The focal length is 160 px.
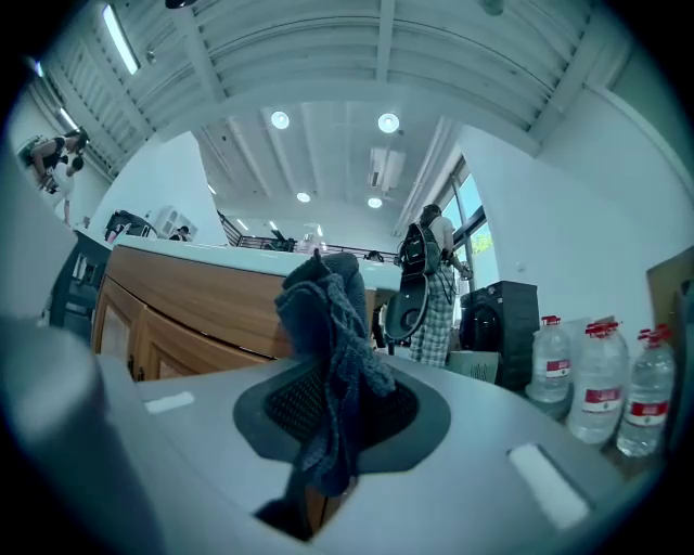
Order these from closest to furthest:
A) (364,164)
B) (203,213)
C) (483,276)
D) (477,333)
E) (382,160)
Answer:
(477,333), (483,276), (203,213), (382,160), (364,164)

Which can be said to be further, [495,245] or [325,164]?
[325,164]

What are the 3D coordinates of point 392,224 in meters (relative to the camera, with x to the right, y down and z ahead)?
(1.959, -2.109, 7.043)

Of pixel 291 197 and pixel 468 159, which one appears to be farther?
pixel 291 197

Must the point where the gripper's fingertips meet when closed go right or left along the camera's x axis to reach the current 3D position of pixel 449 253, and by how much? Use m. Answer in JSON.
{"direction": "right", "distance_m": 0.780}

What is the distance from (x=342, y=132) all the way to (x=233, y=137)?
13.246 ft

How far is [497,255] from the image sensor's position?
1873 millimetres

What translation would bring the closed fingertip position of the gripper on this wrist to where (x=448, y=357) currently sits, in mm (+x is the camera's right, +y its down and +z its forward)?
(742, 572, 908)

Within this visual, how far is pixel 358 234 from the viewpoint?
22.826 feet

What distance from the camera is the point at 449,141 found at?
296.4cm

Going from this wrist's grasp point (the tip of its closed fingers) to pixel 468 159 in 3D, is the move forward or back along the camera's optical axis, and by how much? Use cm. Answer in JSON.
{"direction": "forward", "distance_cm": 233.6}

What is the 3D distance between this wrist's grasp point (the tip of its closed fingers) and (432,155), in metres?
5.090

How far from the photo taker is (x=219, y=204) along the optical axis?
6.883 meters

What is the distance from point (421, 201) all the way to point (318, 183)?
13.896 ft

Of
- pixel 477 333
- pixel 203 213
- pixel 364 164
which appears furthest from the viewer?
pixel 364 164

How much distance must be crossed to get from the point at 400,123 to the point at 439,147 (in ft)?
4.189

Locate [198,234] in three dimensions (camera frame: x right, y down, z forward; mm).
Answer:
(-3826, -960, 3296)

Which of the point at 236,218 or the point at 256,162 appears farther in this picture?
the point at 236,218

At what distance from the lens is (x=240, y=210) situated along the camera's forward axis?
6873 millimetres

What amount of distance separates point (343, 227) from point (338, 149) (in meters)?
3.126

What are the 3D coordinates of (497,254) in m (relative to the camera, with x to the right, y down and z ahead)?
(2.145, -0.257, 1.875)

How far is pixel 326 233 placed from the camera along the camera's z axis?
22.890 feet

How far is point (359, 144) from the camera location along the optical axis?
4.455 metres

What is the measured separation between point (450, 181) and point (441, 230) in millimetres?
3938

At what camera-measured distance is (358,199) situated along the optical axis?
6.803m

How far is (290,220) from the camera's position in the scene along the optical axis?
22.786 ft

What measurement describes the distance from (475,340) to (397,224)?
6014mm
